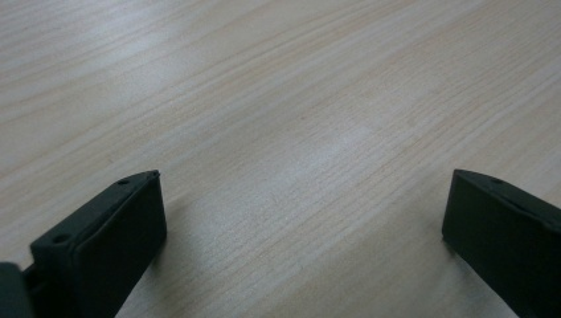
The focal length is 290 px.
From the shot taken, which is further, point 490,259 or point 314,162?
point 314,162

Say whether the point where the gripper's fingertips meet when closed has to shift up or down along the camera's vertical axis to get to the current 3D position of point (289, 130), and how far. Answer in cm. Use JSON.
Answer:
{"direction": "up", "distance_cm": 1.9}

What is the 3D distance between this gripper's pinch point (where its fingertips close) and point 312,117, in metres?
0.027

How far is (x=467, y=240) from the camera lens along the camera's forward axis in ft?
0.257

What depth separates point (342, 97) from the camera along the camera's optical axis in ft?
0.412

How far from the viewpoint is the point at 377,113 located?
0.402 ft

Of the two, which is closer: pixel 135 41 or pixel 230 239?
pixel 230 239

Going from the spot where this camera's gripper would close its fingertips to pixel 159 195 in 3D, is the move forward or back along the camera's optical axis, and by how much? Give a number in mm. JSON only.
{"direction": "back", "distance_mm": 32}

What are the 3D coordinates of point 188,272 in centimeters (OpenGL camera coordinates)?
(-3.1, -3.8, -9.6)

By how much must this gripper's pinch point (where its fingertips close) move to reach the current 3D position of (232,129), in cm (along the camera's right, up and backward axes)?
(-2.9, 2.0, -0.5)

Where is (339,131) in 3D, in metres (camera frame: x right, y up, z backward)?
(0.024, 0.011, -0.118)

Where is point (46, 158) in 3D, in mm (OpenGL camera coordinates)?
(-90, 0, -110)

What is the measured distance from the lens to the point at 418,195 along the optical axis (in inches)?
4.26

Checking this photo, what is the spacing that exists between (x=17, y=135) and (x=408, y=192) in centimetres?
15.5

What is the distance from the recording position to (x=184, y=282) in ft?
0.309

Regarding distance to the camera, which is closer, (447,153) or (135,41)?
(447,153)

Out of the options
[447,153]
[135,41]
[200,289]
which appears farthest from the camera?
[135,41]

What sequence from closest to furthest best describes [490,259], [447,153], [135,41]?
[490,259] → [447,153] → [135,41]

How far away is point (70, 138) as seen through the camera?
11.4cm

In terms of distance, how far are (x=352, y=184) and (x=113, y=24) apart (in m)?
0.139

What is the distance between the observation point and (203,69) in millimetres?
131

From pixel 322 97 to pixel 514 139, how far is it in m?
0.081

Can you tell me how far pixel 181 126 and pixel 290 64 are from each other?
5.7 cm

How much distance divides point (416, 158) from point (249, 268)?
7.6 cm

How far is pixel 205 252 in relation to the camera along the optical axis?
99mm

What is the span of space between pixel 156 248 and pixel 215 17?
11.6 cm

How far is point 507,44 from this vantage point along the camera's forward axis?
14.2cm
